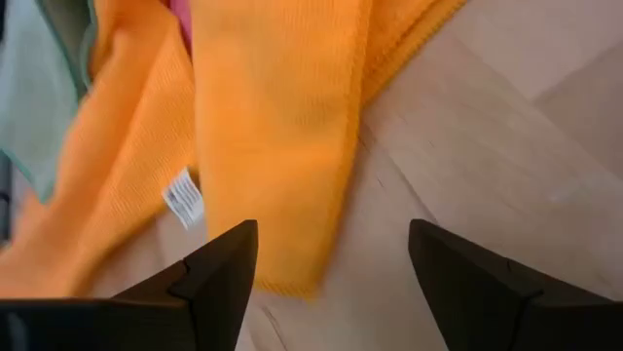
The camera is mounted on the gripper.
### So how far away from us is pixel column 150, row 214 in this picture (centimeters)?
It's 18.6 centimetres away.

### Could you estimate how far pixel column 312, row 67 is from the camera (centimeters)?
Estimated at 12.5 centimetres.

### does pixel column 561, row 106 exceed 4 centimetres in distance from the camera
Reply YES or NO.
YES.

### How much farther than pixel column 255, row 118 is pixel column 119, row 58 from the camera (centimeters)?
I'd say 5.5 centimetres.

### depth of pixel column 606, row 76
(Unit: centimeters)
That's 9.1 centimetres.

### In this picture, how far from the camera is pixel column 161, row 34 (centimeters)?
20.3 centimetres or so.

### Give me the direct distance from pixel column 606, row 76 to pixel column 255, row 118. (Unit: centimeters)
12.1 centimetres

